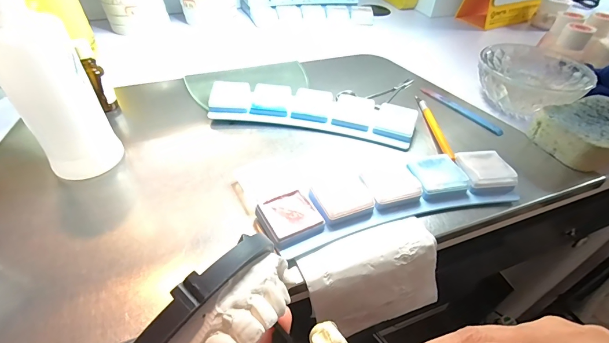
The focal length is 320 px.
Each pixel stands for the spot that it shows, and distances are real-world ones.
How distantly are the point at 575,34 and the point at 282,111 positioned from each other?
0.43 metres

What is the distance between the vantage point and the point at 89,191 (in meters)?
0.28

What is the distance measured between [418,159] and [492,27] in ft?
1.56

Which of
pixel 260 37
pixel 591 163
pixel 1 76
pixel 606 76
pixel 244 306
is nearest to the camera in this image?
pixel 244 306

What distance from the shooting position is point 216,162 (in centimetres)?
30.9

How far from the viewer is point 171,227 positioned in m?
0.25

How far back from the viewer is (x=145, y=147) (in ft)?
1.07

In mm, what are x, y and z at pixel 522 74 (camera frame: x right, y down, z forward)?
(274, -122, 408)

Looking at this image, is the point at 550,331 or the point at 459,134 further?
the point at 459,134

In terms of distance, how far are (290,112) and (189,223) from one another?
0.549 ft

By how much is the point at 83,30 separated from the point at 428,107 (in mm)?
461

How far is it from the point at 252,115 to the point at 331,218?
0.17m

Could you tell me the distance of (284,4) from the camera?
0.62m

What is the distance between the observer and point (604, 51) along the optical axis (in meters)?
0.45

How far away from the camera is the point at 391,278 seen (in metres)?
0.25

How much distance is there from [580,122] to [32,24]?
49.2 cm

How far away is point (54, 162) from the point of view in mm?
280

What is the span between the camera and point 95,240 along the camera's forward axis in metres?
0.24

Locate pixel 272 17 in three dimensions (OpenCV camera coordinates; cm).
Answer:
(-5.9, -28.2, 59.7)

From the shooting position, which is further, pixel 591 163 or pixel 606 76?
pixel 606 76

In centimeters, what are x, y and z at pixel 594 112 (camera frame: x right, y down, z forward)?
(31.6, -6.4, 35.5)

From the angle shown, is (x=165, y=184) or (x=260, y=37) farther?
(x=260, y=37)

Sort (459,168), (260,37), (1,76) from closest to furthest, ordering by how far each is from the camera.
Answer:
(1,76)
(459,168)
(260,37)
